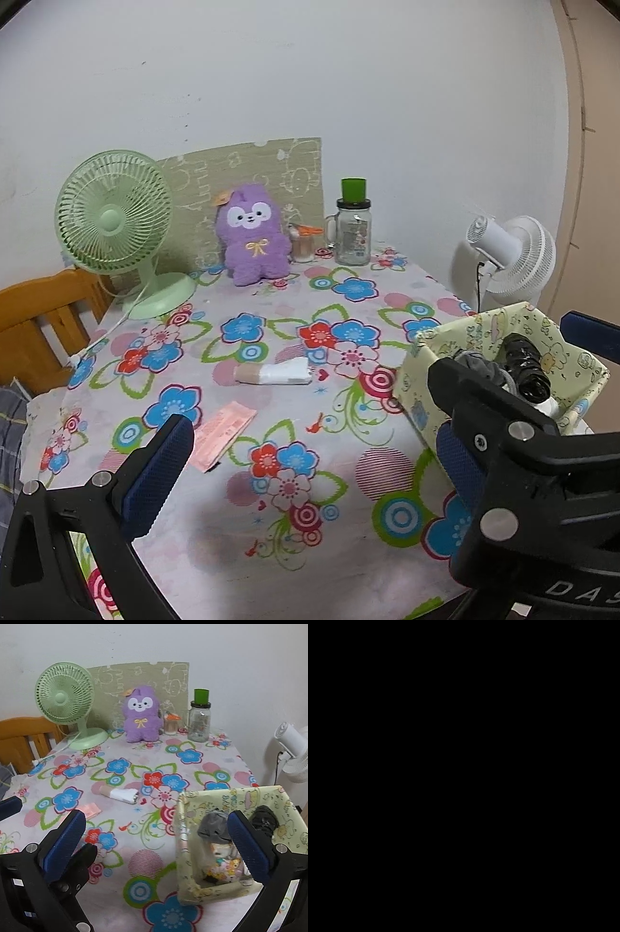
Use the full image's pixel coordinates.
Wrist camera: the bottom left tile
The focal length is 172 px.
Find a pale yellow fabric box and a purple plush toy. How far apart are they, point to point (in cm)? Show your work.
Pale yellow fabric box: pixel (188, 855), depth: about 17.0 cm
Purple plush toy: pixel (141, 717), depth: about 59.1 cm
Gap in the image plane: about 27.7 cm
Depth gap = 59.1 - 17.0 = 42.1 cm
Total distance = sqrt(gap in the image plane^2 + depth gap^2) = sqrt(27.7^2 + 42.1^2) = 50.4 cm
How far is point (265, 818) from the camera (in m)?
0.231
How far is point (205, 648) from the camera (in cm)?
54.4
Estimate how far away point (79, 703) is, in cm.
47.8
